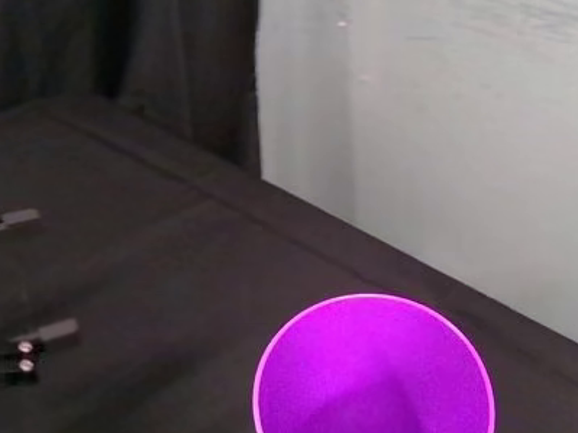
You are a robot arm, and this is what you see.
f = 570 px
camera depth of the spot at pixel x=244, y=377 - 0.40 m
d(the spot at pixel x=244, y=377, the spot at pixel x=499, y=307) - 0.21 m
the spot at pixel x=323, y=81 observed depth - 0.86 m
depth of the spot at pixel x=445, y=217 - 0.80 m
depth reading for the spot at pixel x=38, y=9 - 0.72 m
measured depth of the spot at pixel x=499, y=307 - 0.45 m
